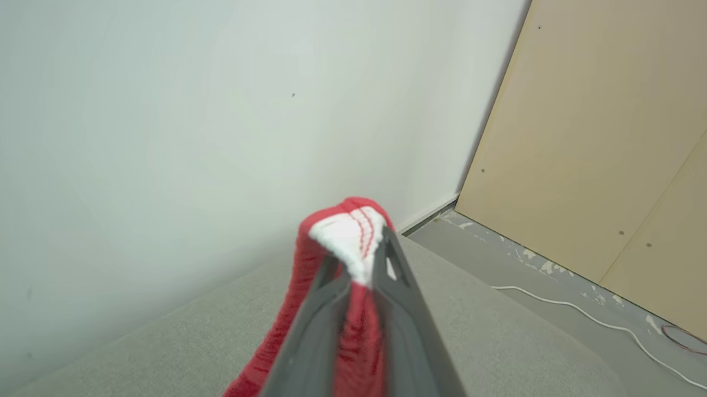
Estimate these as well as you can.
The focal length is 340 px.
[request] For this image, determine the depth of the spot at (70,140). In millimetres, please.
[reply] 370 millimetres
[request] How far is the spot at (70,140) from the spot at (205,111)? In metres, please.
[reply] 0.151 metres
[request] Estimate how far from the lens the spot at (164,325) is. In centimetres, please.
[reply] 38.0 centimetres
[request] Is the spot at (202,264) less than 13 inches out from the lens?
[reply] no
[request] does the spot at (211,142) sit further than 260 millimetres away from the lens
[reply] yes
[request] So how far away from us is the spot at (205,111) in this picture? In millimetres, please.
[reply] 453 millimetres
